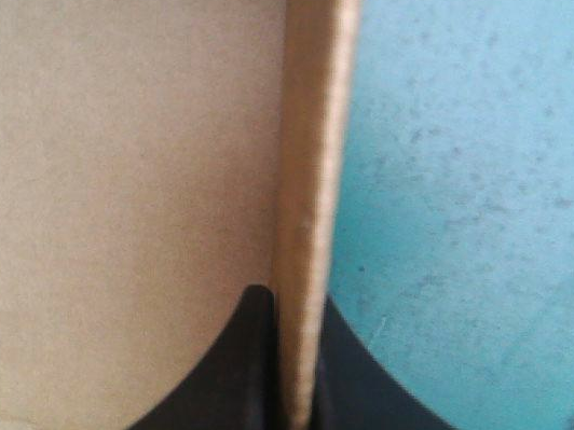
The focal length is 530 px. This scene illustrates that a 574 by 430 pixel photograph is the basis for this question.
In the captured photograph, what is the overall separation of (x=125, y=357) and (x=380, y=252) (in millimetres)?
94

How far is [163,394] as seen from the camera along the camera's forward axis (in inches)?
7.40

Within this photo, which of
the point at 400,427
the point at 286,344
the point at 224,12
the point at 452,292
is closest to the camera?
the point at 400,427

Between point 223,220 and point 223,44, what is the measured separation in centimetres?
5.5

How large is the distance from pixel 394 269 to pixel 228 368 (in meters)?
0.106

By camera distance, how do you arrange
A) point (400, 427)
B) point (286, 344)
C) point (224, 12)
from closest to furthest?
1. point (400, 427)
2. point (286, 344)
3. point (224, 12)

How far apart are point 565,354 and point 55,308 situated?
0.171m

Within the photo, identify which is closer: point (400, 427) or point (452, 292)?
point (400, 427)

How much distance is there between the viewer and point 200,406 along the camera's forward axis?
0.074 meters

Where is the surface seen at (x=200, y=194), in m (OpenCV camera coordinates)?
(-0.028, -0.007, 0.171)

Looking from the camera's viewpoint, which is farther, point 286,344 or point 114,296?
point 114,296

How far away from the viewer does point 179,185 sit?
0.170 metres

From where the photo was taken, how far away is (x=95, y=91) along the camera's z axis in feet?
0.535

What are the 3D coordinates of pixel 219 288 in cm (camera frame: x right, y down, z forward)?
(-2.2, 2.4, 17.9)

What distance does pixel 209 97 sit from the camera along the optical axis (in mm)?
164

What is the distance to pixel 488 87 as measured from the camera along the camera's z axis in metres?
0.168

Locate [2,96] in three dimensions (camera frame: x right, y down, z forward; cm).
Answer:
(-8.9, -3.7, 16.4)

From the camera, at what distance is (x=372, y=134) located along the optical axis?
0.566ft

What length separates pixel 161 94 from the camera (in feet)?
0.536

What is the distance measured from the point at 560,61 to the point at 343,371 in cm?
13.2

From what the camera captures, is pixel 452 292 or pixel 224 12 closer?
pixel 224 12

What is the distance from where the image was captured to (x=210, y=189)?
0.559 feet

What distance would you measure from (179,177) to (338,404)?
0.109m
